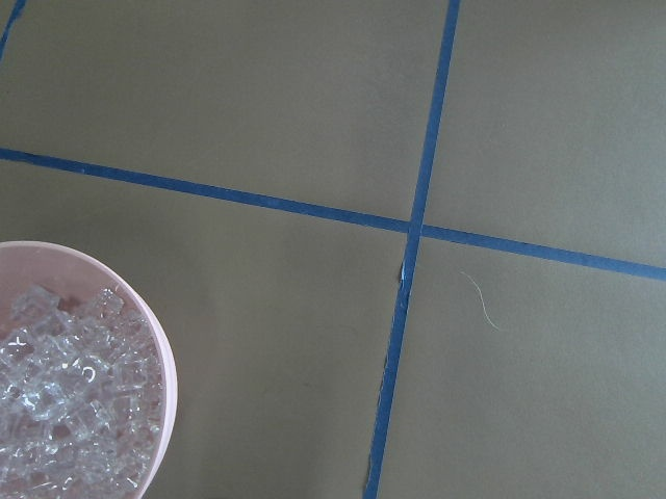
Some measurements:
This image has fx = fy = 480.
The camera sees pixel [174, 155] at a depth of 417 millimetres.
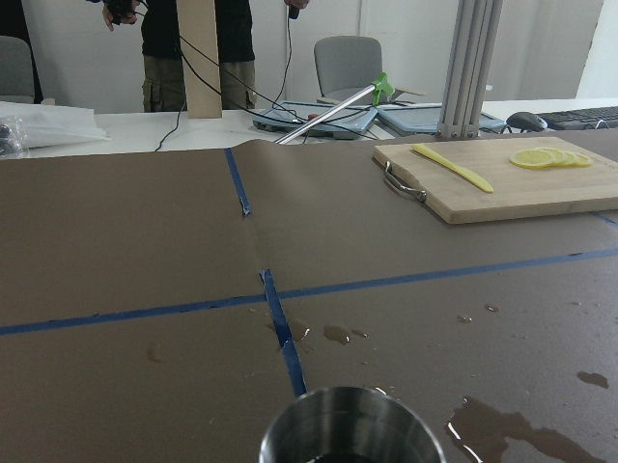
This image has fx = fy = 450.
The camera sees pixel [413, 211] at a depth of 521 millimetres.
